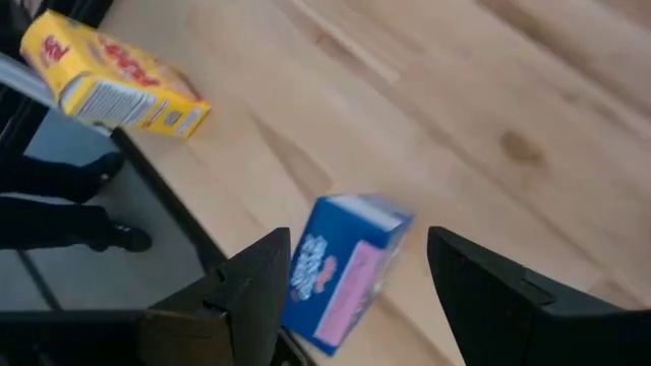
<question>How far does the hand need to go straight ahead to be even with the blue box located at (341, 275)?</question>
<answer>4.2 centimetres</answer>
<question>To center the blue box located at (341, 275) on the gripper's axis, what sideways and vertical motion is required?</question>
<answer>left by 0.6 centimetres; down by 4.5 centimetres</answer>
